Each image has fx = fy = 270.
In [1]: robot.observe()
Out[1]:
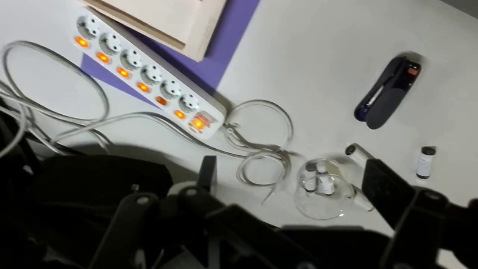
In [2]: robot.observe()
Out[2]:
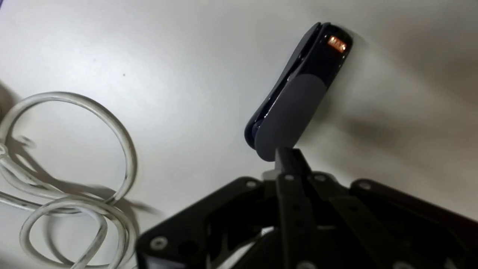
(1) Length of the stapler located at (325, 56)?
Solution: I'd guess 123 mm.
